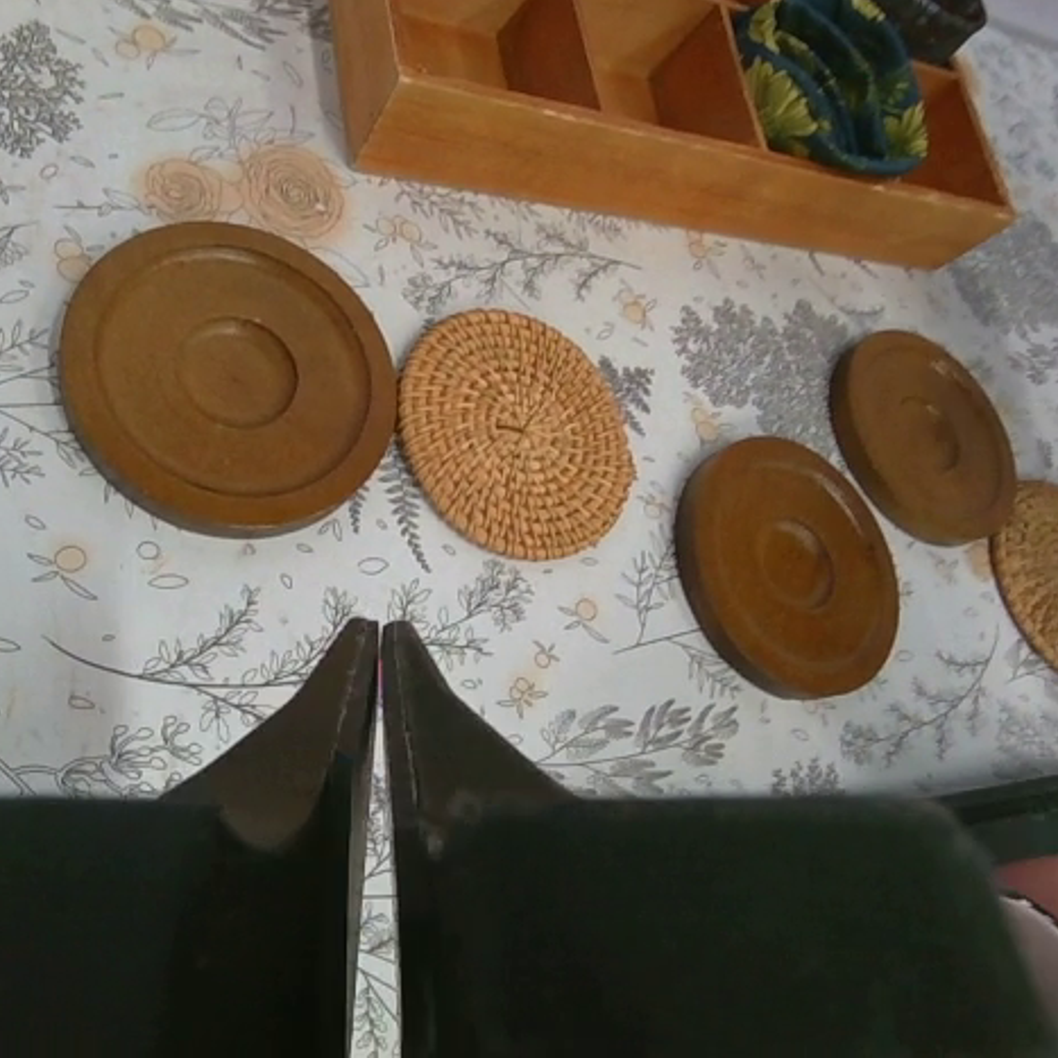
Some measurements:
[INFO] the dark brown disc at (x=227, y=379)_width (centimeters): 10.7
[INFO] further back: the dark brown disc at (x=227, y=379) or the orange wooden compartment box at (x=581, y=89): orange wooden compartment box
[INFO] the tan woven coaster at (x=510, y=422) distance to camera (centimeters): 32.5
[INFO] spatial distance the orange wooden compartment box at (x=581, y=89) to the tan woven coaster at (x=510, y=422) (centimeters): 14.1
